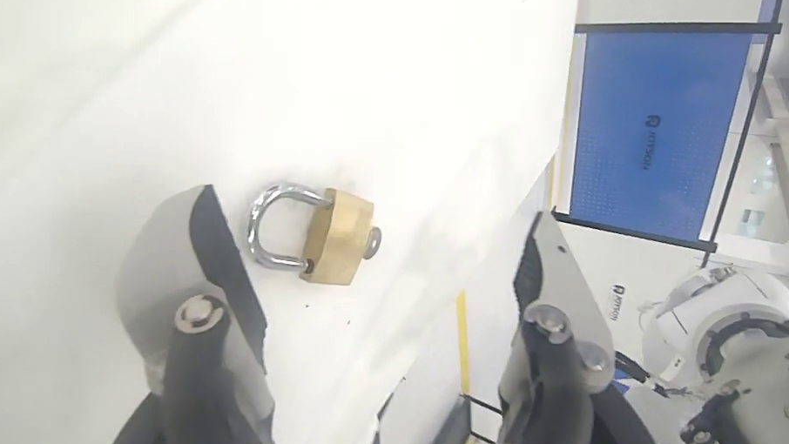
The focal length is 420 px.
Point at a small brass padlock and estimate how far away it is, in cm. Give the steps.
Position in the image: (340, 238)
Edge pixels: (308, 280), (319, 193)
Apparent size = sqrt((319 - 308)^2 + (280 - 193)^2) = 88 px
Real size ≈ 4.2 cm
Depth = focal length * real size / apparent size = 420 * 4.2 / 88 = 20.0 cm
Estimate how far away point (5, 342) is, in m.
0.106
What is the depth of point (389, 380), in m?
0.324
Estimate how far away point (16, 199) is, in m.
0.101
